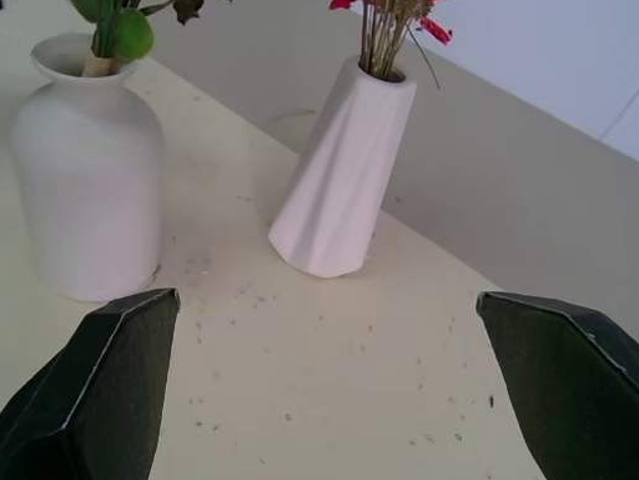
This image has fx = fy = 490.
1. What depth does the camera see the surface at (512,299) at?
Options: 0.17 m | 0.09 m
0.09 m
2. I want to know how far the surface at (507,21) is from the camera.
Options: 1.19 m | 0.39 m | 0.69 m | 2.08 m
0.69 m
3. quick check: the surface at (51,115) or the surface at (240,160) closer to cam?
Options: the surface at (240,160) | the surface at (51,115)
the surface at (51,115)
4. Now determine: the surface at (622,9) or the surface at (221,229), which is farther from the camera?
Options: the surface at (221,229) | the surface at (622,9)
the surface at (622,9)
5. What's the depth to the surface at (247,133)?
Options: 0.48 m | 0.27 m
0.48 m
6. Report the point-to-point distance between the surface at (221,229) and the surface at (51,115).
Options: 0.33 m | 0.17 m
0.17 m
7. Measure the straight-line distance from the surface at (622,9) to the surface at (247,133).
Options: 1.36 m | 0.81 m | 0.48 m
0.48 m
